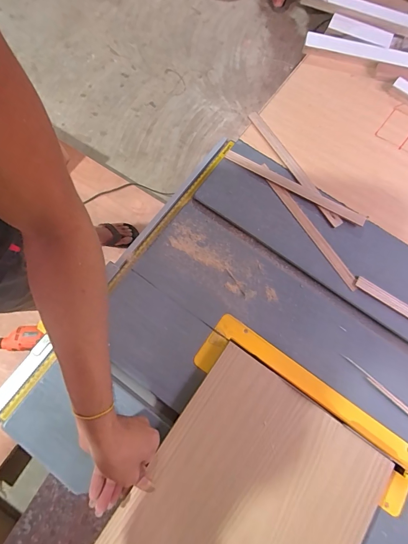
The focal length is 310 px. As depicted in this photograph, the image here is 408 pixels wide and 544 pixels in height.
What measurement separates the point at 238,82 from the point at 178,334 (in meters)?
1.645

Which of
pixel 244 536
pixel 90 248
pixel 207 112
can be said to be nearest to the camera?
pixel 90 248

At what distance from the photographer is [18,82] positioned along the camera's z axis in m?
0.210

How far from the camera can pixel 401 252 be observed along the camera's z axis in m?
0.537

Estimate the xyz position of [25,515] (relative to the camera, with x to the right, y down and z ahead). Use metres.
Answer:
(-0.483, 0.657, 0.913)

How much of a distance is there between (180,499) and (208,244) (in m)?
0.366

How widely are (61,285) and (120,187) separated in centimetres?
113.8

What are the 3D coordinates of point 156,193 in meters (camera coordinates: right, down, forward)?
(-0.222, -0.370, 1.429)

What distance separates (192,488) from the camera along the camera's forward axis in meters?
0.439

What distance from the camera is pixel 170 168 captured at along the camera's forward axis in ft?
4.956

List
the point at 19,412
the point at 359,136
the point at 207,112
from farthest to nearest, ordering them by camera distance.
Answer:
1. the point at 207,112
2. the point at 359,136
3. the point at 19,412

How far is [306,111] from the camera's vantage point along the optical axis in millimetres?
605

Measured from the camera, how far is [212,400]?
0.468m

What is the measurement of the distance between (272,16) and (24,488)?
258.1 cm

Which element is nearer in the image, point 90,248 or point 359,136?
point 90,248

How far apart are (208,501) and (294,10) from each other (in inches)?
86.91

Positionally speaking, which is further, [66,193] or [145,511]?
[145,511]

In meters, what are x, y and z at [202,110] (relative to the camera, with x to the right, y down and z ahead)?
(-0.010, -0.829, 1.516)

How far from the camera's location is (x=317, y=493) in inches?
16.92

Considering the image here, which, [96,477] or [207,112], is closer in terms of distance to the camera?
[96,477]

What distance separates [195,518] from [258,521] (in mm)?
82

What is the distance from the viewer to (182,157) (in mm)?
1533

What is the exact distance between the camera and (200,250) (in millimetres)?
531
